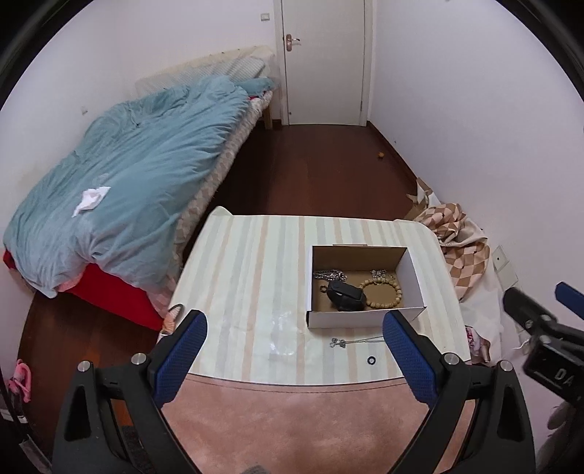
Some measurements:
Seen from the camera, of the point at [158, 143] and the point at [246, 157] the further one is the point at [246, 157].
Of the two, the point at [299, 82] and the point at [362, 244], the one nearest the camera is the point at [362, 244].
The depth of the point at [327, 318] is 12.2 inches.
